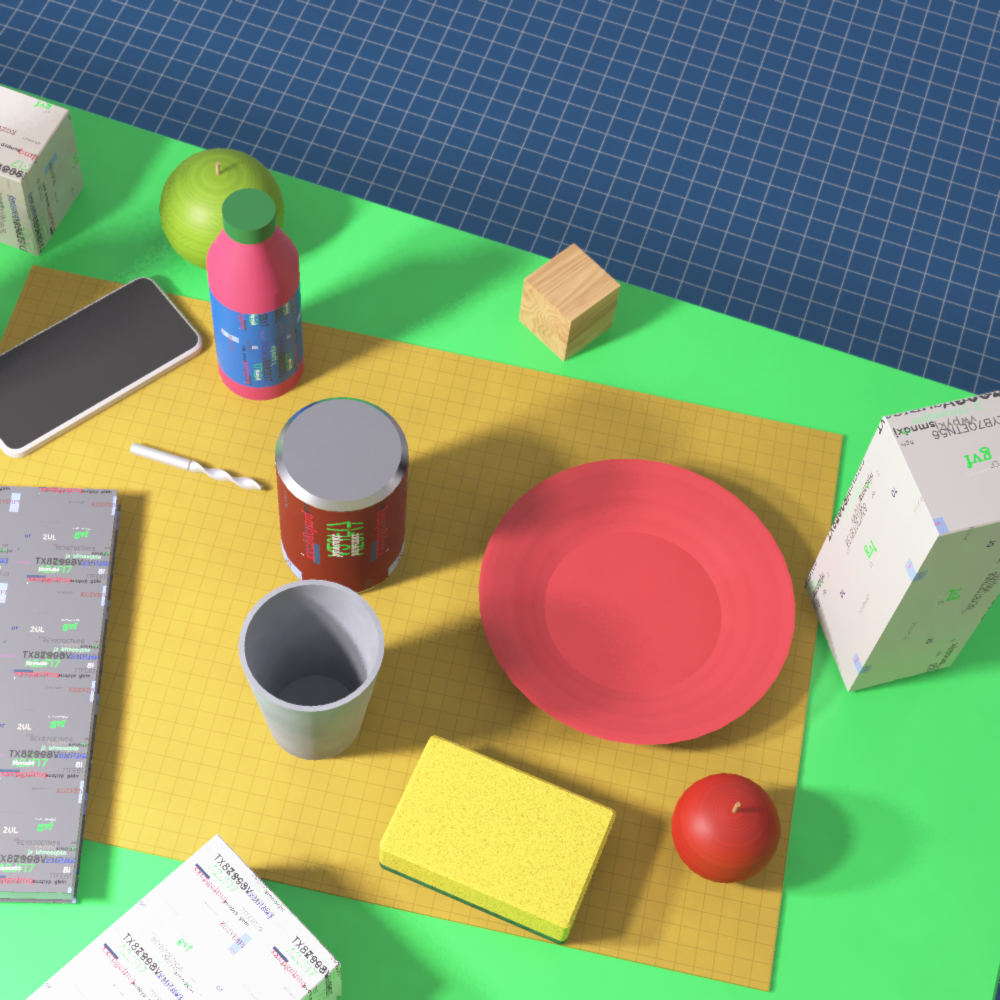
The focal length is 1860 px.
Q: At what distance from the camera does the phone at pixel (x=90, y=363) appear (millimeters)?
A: 1164 millimeters.
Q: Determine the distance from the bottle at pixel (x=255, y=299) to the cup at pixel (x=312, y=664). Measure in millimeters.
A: 213 millimeters.
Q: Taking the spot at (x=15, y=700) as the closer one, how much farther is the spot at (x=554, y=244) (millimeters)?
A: 984 millimeters.
